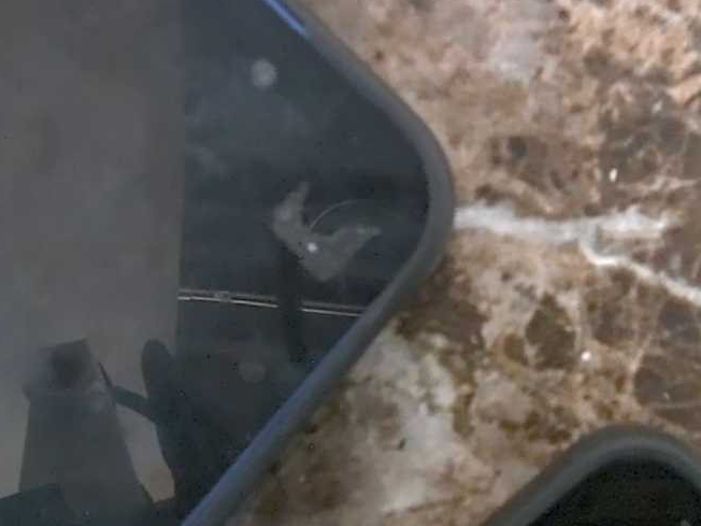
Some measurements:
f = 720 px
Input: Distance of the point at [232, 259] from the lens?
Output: 10.0 centimeters
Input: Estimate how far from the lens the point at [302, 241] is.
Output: 9.7 centimeters
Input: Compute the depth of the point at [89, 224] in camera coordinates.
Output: 10.4 centimeters
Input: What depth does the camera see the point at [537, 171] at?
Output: 10.1 centimeters
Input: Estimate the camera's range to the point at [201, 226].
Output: 10.0 centimeters
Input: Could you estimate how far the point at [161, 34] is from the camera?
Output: 10.0 centimeters
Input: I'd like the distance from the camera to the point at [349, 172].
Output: 9.5 centimeters
